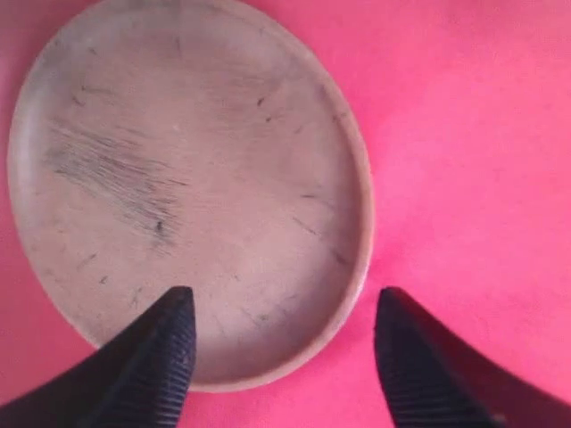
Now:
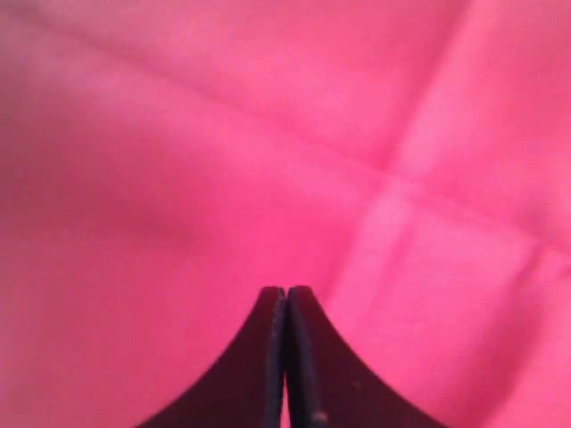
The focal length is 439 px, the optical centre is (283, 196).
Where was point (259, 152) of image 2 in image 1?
out of view
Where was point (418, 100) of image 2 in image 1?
out of view
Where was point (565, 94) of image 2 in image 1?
out of view
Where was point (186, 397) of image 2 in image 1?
on the gripper
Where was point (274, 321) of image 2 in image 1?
on the gripper
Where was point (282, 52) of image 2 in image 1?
out of view
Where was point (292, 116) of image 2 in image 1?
out of view
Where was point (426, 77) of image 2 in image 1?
out of view
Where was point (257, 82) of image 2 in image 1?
out of view
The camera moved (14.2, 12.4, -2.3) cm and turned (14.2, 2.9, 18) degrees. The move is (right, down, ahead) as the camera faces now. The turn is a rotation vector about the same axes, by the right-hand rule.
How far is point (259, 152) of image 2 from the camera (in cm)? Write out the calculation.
In image 1: out of view, so can't triangulate
Depth ≈ 15.7 cm
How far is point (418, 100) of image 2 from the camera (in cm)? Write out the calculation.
In image 1: out of view, so can't triangulate
Depth ≈ 14.4 cm
